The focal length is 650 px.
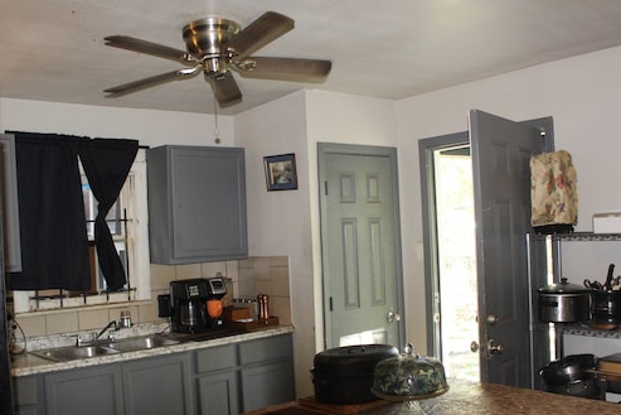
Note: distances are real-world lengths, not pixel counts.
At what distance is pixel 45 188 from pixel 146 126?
0.92m

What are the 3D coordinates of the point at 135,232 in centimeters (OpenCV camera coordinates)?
(-129, 19, 476)

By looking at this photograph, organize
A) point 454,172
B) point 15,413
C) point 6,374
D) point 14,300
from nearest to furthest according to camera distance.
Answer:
point 6,374 < point 15,413 < point 14,300 < point 454,172

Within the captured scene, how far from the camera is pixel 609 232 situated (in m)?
3.44

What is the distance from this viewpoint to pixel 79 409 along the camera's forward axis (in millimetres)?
3787

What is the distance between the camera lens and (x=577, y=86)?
3897mm

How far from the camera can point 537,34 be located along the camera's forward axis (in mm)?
3404

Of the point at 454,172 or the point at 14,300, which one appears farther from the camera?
the point at 454,172

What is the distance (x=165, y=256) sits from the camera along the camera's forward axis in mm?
4622

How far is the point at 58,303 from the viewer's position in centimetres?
439

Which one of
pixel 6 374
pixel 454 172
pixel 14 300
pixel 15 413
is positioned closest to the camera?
pixel 6 374

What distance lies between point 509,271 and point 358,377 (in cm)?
147

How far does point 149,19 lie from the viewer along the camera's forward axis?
2908 mm

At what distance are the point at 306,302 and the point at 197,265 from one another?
1.02m

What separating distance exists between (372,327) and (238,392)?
3.51 feet

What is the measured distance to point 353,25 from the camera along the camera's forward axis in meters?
3.13

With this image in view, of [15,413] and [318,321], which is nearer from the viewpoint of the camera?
[15,413]

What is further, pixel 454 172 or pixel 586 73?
pixel 454 172

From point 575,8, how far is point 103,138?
10.4ft

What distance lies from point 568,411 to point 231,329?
274cm

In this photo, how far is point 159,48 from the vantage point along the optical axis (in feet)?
8.75

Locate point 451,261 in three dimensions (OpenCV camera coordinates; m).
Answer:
(1.38, 0.53, 6.28)

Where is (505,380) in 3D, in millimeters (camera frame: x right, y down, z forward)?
(1073, 948, 3517)
